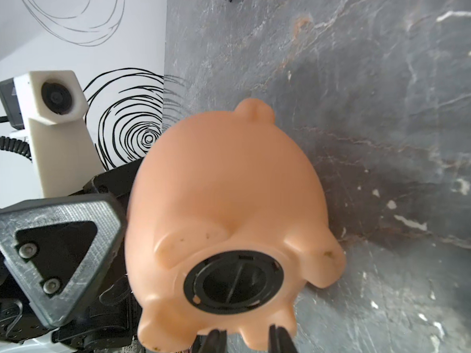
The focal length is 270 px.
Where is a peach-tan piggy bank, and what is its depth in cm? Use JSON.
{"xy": [229, 238], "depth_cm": 9.6}
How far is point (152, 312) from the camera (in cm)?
10.8
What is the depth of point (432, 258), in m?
0.104
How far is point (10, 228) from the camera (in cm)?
13.3
